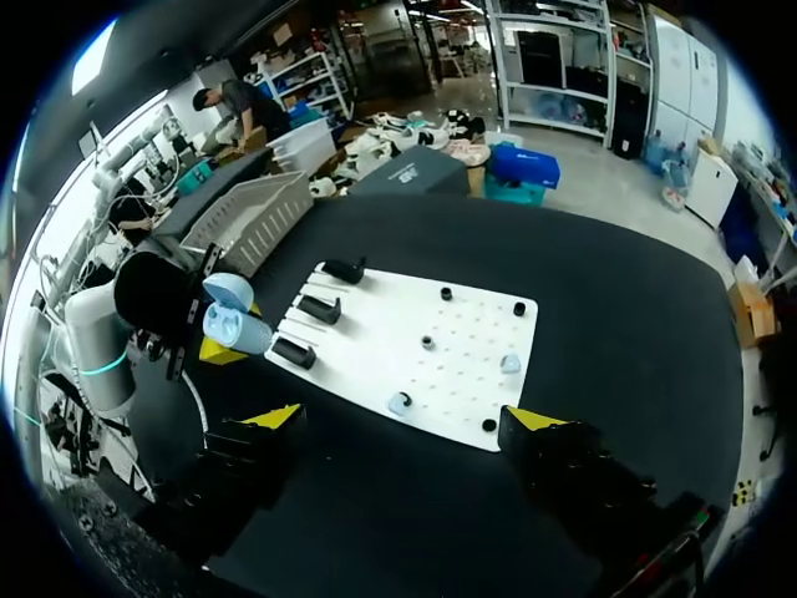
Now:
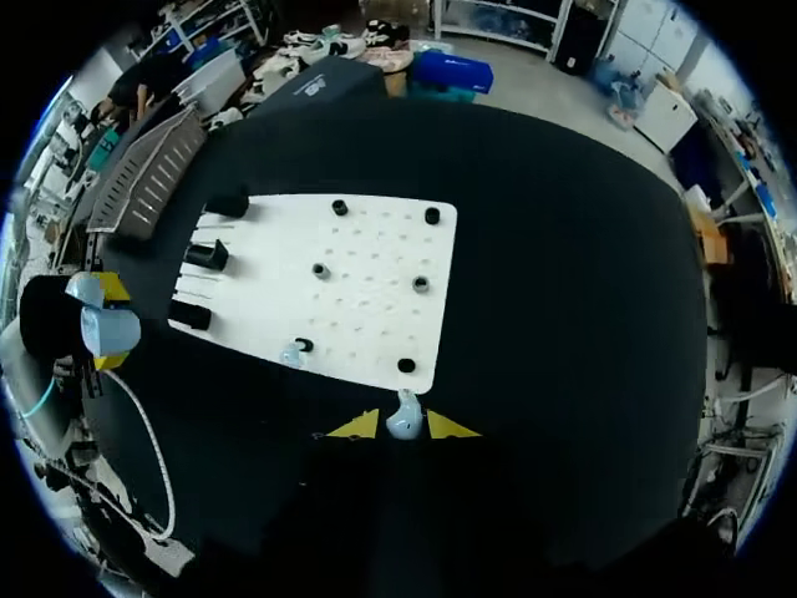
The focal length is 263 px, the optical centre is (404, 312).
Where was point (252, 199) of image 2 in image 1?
[367, 272]
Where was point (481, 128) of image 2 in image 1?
[557, 234]
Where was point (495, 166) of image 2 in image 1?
[568, 268]
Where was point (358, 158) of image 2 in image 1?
[459, 253]
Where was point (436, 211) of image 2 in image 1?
[522, 305]
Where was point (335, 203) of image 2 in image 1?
[443, 290]
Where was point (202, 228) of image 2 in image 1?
[312, 284]
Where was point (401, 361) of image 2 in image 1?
[485, 422]
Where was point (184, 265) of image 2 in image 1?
[293, 311]
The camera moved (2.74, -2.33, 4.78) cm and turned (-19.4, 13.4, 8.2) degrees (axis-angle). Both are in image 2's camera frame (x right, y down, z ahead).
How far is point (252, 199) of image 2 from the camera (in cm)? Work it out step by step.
In image 1: (367, 272)
Lens distortion: too large to triangulate
Estimated depth ≈ 23.1 cm
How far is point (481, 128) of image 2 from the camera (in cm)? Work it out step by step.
In image 1: (557, 234)
Lens distortion: too large to triangulate
Estimated depth ≈ 23.8 cm
